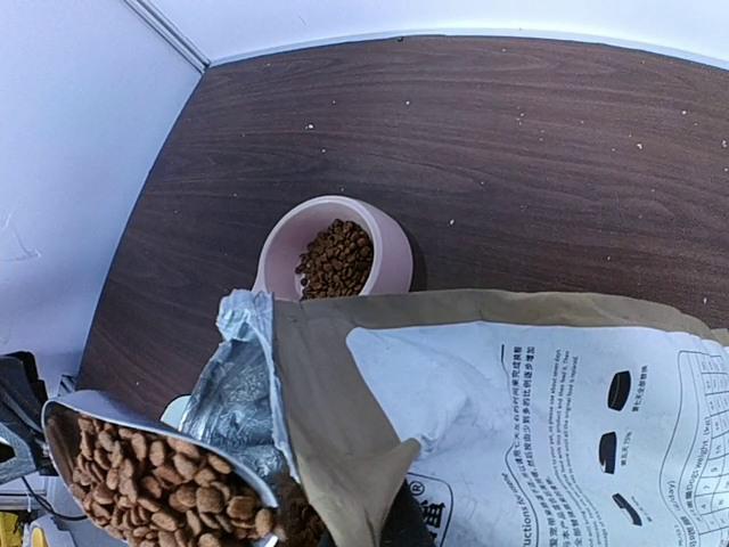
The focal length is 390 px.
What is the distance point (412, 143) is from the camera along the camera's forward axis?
1.413ft

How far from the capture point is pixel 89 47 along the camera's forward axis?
0.501 meters

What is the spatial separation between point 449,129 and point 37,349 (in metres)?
0.779

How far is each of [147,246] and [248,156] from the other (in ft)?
0.765

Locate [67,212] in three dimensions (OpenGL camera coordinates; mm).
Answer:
(-553, 107, -551)

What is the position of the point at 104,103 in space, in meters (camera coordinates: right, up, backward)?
(-0.505, 0.319, -0.565)

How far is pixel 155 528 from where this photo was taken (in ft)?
0.272

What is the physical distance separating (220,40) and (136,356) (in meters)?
0.614

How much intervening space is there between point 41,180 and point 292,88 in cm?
47.6

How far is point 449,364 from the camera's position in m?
0.130

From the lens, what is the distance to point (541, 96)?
0.387 metres

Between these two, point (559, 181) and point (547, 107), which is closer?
point (559, 181)

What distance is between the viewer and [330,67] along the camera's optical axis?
53.3cm

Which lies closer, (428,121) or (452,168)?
(452,168)

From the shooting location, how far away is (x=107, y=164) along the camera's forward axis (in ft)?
1.980

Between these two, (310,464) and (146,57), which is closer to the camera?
(310,464)

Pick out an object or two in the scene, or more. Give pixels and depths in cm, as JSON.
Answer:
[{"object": "bag", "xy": [490, 399], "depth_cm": 13.0}]

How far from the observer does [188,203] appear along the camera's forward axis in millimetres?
558
